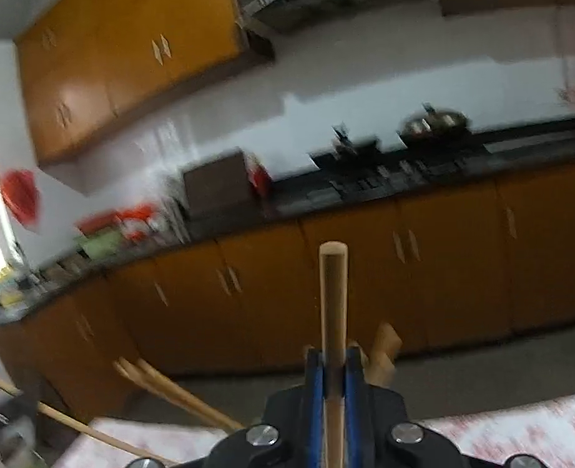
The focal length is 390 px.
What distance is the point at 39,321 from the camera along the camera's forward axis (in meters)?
1.427

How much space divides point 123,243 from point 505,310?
205.7cm

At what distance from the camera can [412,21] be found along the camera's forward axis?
63.54 inches

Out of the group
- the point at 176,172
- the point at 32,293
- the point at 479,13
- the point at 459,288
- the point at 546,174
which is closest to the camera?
the point at 546,174

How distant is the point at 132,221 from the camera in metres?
2.233

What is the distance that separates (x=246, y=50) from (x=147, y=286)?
1196 millimetres

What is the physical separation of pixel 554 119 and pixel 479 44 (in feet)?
1.738

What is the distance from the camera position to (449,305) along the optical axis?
1392mm

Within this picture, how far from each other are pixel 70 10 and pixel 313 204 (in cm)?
189.3

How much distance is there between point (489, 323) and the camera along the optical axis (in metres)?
1.362

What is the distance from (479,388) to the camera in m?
1.207

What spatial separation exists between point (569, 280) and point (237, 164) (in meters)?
1.701

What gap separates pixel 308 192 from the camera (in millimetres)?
1765

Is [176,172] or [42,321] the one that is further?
[176,172]

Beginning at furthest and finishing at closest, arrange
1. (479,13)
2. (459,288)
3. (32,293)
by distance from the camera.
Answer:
1. (32,293)
2. (479,13)
3. (459,288)

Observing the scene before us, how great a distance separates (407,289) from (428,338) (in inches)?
9.56

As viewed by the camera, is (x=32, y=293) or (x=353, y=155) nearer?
(x=353, y=155)

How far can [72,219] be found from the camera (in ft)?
7.752

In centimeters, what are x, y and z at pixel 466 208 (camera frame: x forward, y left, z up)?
(127.1, -63.8, 10.1)

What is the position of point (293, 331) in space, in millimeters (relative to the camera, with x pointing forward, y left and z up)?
(1629, -21, -420)

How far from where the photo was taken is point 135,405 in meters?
1.812

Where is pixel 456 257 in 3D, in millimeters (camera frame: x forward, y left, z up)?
(1328, -626, -80)
